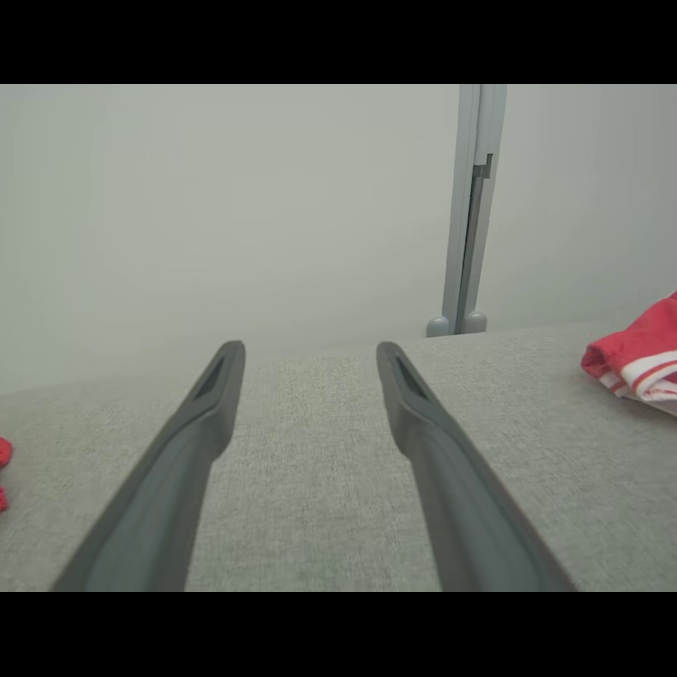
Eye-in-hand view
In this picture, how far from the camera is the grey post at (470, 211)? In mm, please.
Its depth is about 554 millimeters.

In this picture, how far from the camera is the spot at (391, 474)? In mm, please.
The camera is 185 millimeters from the spot at (391, 474).

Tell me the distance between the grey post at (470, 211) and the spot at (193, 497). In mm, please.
~591 millimeters

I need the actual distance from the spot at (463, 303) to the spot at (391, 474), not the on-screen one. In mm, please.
Approximately 503 millimeters.

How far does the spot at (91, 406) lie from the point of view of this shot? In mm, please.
The camera is 267 millimeters from the spot at (91, 406).

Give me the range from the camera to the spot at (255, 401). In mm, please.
The depth is 253 millimeters.

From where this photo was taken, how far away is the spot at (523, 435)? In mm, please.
203 millimeters, roughly.

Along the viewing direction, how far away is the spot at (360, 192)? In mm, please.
Around 505 millimeters.

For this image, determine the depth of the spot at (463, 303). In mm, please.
Somewhere near 628 millimeters.

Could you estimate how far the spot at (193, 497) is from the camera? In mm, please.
That's 68 millimeters.

